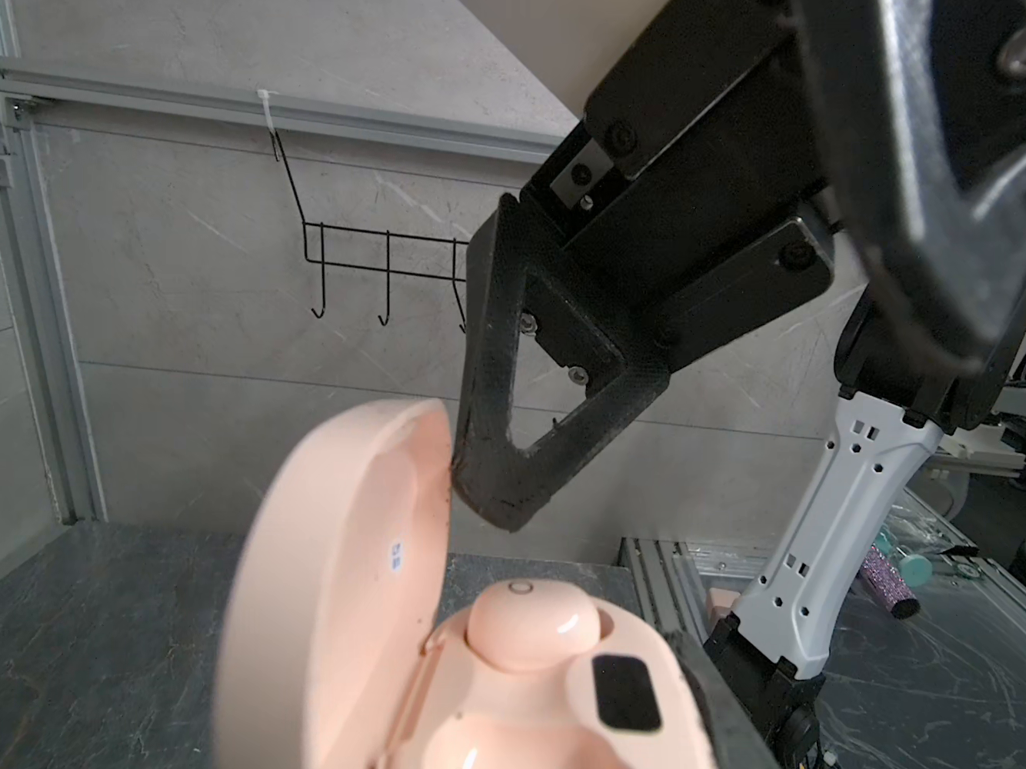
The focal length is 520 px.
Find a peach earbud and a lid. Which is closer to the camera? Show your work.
Peach earbud: at (532, 619), depth ~ 8.1 cm
Lid: at (301, 628), depth ~ 4.5 cm
Depths: 4.5 < 8.1
Closer to the camera: lid
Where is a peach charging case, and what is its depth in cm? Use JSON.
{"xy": [511, 730], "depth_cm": 6.7}
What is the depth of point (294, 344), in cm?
63.9
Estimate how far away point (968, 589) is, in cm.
73.5
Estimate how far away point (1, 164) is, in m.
0.533
